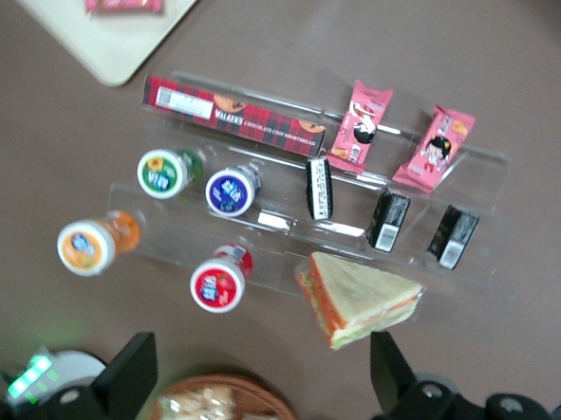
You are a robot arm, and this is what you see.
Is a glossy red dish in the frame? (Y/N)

N

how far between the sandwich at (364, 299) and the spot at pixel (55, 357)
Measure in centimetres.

60.1cm

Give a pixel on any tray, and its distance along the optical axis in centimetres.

(116, 49), 56.8cm

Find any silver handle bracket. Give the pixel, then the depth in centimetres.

silver handle bracket not visible

